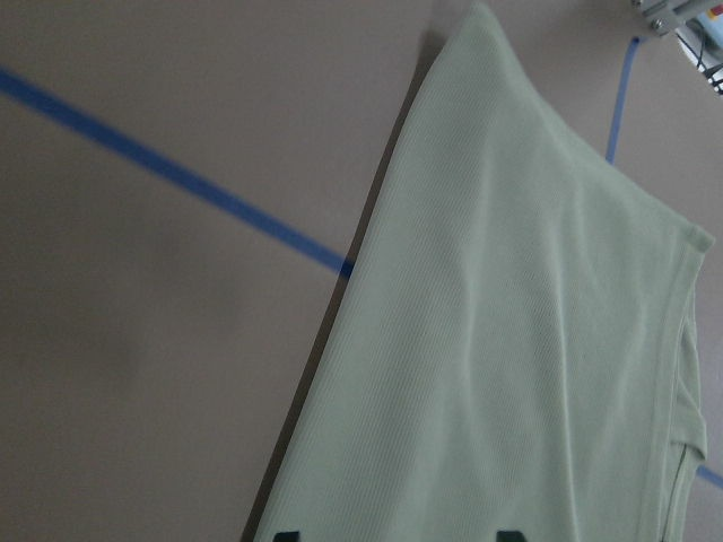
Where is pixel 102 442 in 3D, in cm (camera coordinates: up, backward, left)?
(-6.6, -20.7, 10.2)

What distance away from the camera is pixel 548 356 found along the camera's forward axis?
0.348 metres

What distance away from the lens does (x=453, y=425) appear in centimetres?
29.6

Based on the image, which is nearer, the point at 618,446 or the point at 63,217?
the point at 63,217

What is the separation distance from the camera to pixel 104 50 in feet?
0.746

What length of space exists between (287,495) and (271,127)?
17.9cm

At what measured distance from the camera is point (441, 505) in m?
0.284

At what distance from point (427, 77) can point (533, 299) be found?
0.524ft

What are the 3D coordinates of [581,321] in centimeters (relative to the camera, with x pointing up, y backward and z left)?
(-3.4, -37.4, -15.6)

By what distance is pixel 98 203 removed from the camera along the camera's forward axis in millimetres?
217

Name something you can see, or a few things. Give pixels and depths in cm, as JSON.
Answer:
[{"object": "shirt", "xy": [508, 339], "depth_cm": 33.1}]

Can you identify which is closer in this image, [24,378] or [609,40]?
[24,378]

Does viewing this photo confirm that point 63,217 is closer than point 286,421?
Yes

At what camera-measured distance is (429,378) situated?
0.287m

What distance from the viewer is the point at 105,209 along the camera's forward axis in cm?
21.9

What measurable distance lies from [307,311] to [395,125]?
0.126 metres

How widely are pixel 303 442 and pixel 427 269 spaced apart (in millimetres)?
116

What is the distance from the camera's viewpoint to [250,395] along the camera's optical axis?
241 millimetres
